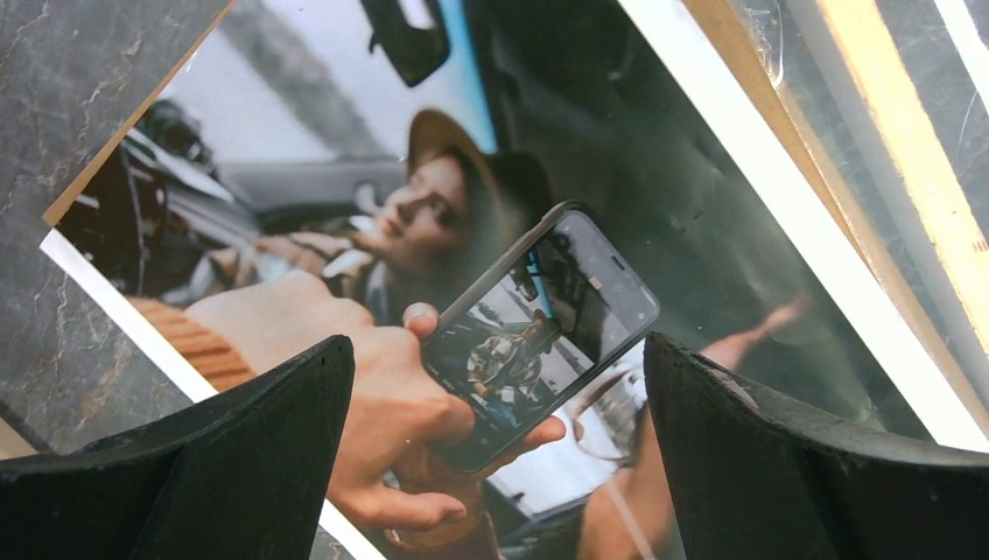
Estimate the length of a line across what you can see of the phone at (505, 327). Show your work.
True span: about 7.1 cm
Edges: (471, 286), (566, 399)
Span in pixels = sqrt((566 - 471)^2 + (399 - 286)^2) = 148 px
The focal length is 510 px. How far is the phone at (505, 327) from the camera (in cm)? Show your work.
Depth = focal length * true span / span in pixels = 510 * 7.1 / 148 = 24.5 cm
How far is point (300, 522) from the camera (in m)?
0.109
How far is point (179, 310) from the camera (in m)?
0.257
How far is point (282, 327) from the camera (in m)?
0.251
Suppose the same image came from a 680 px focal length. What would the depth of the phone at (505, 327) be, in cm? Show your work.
Depth = focal length * true span / span in pixels = 680 * 7.1 / 148 = 32.6 cm
